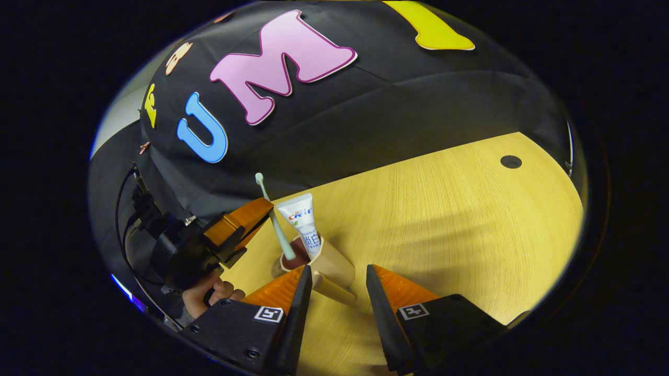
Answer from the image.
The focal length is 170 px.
What's the range from the camera to point (271, 90)? 32.5 centimetres, roughly.
Which one's nearer, point (382, 101) or point (245, 175)? Looks like point (382, 101).
Depth reading at point (306, 282)? Close to 11.4 centimetres.
Tell me the distance from the viewpoint to point (375, 139). Roughly 40.5 centimetres from the viewpoint.
How long would a straight line from point (306, 282) to point (469, 150) be? Estimated: 44.3 centimetres.
How far into the scene is point (436, 133), counting from the camera? 34.3 centimetres or so.
Depth to point (469, 150), please. Estimated at 30.1 centimetres.
